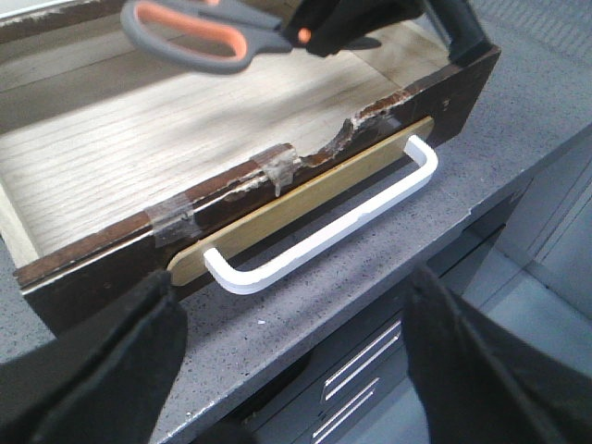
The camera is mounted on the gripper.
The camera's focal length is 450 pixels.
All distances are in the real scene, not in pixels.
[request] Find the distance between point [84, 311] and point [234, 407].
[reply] approx. 7.6 inches
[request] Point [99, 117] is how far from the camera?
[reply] approx. 13.4 inches
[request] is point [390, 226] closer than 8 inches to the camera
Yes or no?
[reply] no
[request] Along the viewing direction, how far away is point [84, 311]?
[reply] approx. 8.1 inches
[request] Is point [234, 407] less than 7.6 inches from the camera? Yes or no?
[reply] no
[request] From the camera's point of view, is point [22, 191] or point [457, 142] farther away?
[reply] point [457, 142]
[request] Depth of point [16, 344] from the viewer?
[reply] approx. 13.7 inches
